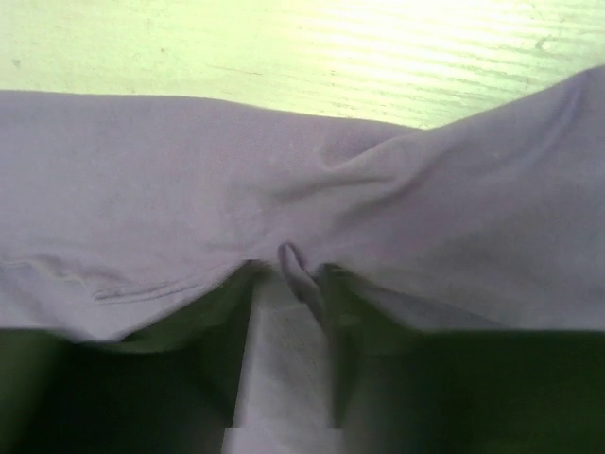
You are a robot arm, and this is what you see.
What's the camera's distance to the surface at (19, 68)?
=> 0.196 meters
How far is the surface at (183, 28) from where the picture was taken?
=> 0.157 meters
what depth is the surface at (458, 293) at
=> 0.136 meters
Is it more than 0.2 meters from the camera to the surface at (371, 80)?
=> No
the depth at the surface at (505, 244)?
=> 0.126 meters
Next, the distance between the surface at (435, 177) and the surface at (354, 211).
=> 0.032 meters
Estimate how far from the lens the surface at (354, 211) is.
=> 0.143 meters
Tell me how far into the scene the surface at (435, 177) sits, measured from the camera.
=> 0.129 meters
